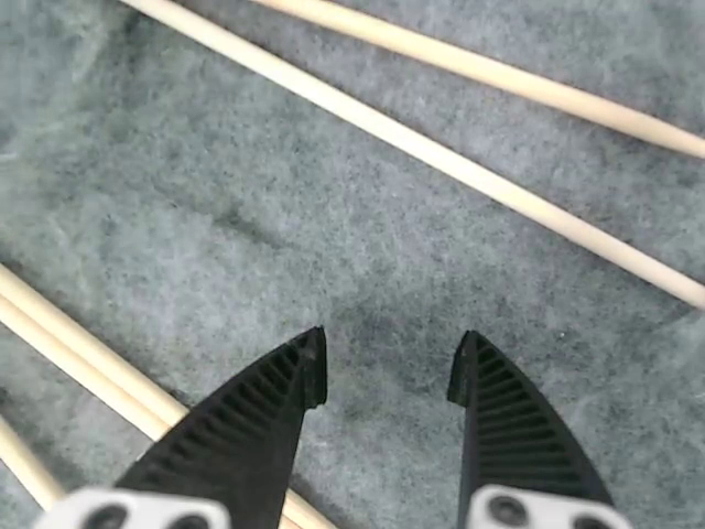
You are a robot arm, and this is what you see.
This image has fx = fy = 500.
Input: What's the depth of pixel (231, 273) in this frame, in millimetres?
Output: Roughly 134 millimetres
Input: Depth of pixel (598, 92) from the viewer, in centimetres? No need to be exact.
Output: Roughly 13 centimetres
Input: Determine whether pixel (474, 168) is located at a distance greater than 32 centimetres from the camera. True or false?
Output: False
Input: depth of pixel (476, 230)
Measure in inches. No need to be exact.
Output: Roughly 5 inches
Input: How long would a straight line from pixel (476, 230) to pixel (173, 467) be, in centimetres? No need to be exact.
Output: Roughly 9 centimetres
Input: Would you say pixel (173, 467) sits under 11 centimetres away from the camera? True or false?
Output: True
